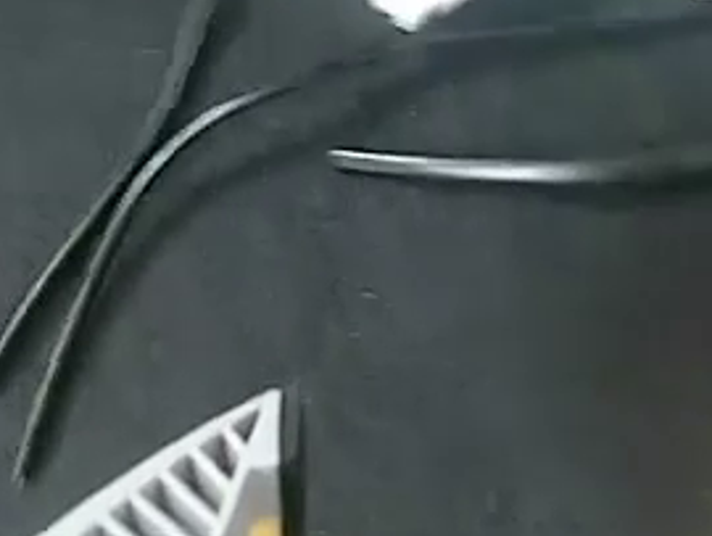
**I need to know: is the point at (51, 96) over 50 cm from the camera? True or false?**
false

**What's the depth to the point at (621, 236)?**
24.3 cm, roughly.

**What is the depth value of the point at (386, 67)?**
It's 26.0 cm away.

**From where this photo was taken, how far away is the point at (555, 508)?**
23.3 cm from the camera.

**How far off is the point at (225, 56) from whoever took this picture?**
The point at (225, 56) sits about 26.7 cm away.

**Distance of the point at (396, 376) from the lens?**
24.4 cm, roughly.

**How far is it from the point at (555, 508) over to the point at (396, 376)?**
Close to 4.0 cm.

